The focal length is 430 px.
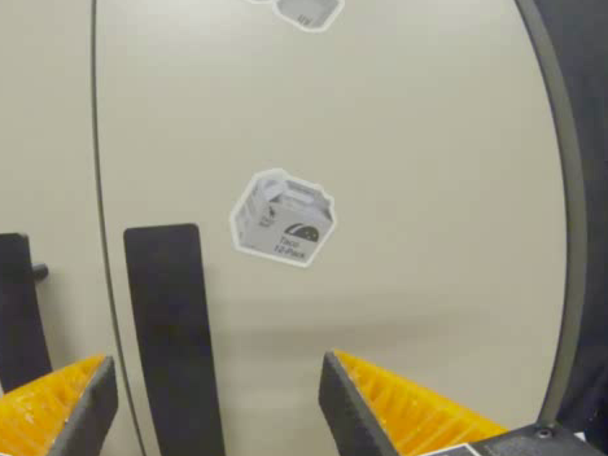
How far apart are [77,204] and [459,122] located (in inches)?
7.77

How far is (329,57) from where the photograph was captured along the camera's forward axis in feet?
0.622

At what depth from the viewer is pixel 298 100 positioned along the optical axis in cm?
18.8

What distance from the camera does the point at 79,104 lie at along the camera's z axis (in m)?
0.171

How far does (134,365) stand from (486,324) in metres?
0.186

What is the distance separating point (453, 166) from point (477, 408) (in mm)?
159

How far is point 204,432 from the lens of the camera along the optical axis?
0.557 ft

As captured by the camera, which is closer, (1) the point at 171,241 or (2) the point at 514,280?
(1) the point at 171,241

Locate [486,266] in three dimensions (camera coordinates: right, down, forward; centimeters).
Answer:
(9.9, 2.4, 20.7)

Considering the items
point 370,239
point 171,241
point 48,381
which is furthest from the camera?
point 370,239

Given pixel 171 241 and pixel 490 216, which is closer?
pixel 171 241

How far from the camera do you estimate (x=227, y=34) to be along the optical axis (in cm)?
18.1

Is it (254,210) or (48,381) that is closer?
(48,381)

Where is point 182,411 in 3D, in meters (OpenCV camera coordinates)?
(-0.051, 0.096, 0.167)

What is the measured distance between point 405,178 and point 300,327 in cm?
9.5

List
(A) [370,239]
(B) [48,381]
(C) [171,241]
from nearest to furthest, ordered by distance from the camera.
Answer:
(B) [48,381], (C) [171,241], (A) [370,239]

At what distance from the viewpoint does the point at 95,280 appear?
7.00 inches

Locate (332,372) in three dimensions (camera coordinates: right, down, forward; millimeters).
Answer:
(12, 59, 142)

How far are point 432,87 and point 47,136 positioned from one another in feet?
0.648

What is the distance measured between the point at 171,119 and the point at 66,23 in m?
0.089

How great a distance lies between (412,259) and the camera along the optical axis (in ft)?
0.657

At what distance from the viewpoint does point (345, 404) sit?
0.395ft

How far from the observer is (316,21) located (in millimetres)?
188
